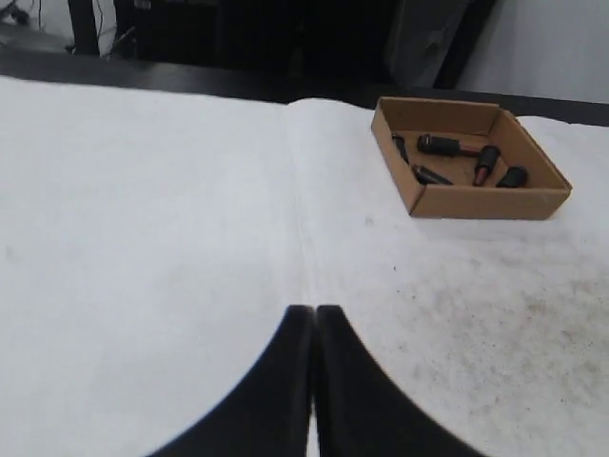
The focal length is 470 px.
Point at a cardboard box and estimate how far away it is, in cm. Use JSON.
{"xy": [479, 124], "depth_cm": 56.3}
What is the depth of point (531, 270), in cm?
42.2
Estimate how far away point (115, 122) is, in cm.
46.1
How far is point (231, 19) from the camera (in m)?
0.945
